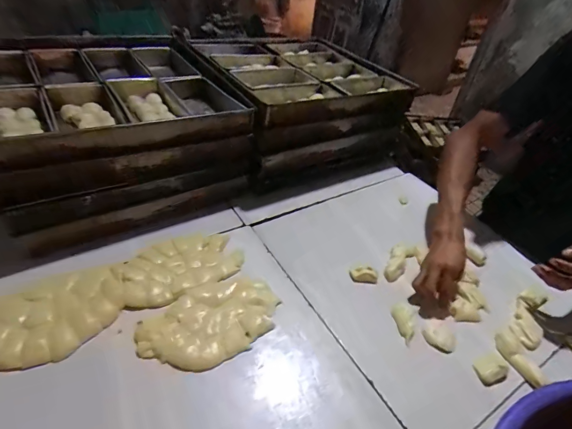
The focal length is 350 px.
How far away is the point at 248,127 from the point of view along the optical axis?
69.3 cm

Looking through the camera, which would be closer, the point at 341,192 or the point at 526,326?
the point at 526,326

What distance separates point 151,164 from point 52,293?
10.61 inches

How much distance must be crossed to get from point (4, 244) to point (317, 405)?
62.8 centimetres

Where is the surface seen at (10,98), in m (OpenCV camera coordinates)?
(-0.476, -0.201, 0.598)

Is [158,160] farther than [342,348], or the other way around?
[158,160]

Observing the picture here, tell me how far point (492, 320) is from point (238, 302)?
1.460ft

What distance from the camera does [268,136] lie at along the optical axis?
74.3 centimetres

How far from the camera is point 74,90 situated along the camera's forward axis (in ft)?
2.173

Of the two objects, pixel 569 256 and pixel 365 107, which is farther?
pixel 365 107

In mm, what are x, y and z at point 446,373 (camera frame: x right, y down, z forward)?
(253, 250, 546)

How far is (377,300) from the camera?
653 millimetres

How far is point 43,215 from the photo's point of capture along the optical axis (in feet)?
2.083

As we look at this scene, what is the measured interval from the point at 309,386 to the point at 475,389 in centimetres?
25.3

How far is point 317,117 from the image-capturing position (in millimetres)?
786

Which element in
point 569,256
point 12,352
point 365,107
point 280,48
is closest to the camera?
point 12,352

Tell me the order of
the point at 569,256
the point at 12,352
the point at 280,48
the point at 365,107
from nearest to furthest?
the point at 12,352, the point at 569,256, the point at 365,107, the point at 280,48

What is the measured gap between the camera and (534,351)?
1.892 feet

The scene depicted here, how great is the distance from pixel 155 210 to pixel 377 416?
0.552 m

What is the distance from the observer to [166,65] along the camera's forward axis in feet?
3.071

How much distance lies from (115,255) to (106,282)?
68mm

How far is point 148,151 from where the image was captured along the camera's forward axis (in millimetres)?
628

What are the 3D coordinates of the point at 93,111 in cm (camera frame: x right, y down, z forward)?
(-38.1, -20.5, 68.7)
